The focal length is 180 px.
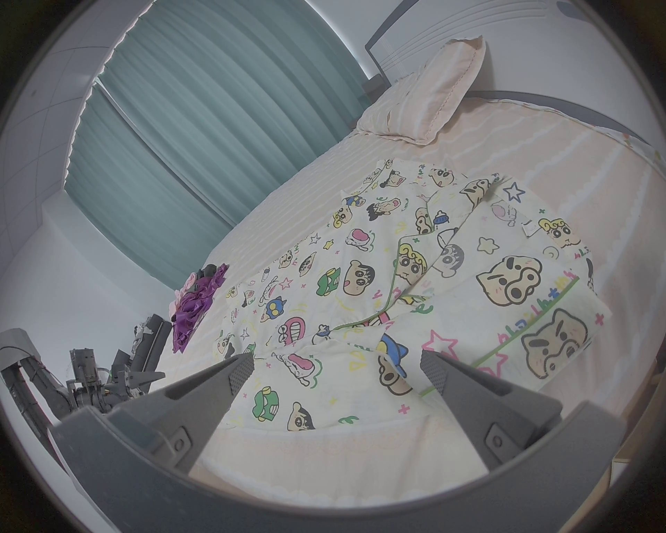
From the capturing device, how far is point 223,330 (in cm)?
38.1

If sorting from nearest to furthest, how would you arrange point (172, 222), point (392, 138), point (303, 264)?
1. point (303, 264)
2. point (392, 138)
3. point (172, 222)

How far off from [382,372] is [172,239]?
236.8cm

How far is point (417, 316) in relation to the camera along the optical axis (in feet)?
0.42

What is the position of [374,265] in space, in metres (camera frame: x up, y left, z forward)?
(0.001, -0.053, 0.225)

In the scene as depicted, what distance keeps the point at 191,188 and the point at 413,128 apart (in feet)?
5.97

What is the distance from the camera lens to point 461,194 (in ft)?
0.59

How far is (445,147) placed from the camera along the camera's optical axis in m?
0.30

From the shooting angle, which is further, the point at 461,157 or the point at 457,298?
the point at 461,157

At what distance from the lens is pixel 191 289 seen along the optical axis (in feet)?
2.10

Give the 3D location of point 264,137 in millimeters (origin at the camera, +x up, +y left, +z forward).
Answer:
(1034, 547, 1185)

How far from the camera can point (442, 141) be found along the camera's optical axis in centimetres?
32.1

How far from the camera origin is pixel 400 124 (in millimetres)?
417

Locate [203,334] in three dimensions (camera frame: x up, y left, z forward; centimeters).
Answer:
(-21.0, 40.1, 46.2)

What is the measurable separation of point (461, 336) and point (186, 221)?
2170 mm

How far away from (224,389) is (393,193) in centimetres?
33.6

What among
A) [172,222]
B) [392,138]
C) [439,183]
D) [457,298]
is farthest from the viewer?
[172,222]

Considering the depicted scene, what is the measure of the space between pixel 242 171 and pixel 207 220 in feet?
2.06

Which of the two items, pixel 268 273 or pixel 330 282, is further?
pixel 268 273

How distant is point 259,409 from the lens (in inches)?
7.08

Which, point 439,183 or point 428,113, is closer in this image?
point 439,183

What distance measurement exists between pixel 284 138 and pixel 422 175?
140.3 centimetres

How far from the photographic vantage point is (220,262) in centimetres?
90.1
